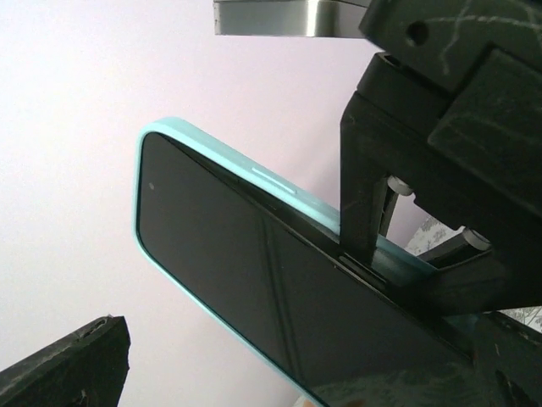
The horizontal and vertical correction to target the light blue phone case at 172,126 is 4.6 cm left and 4.1 cm up.
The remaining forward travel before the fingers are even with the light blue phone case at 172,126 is 5.8 cm.
